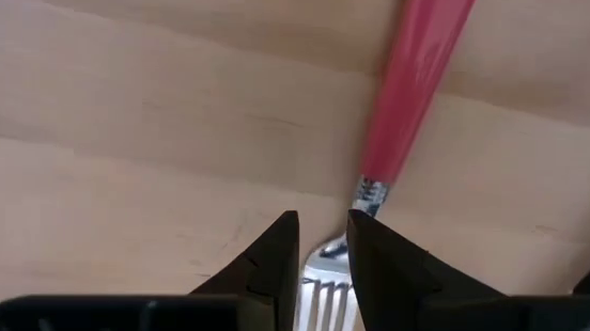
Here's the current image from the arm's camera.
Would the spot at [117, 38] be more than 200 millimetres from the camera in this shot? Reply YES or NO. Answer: NO
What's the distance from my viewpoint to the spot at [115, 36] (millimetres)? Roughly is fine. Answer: 95 millimetres
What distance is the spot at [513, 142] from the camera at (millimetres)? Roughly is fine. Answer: 114 millimetres
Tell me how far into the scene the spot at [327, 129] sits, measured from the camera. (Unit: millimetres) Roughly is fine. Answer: 111 millimetres
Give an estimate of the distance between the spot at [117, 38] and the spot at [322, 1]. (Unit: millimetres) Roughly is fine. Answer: 58 millimetres
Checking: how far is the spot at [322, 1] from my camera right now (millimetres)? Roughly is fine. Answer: 91 millimetres
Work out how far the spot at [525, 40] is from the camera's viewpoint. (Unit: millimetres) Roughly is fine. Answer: 97 millimetres
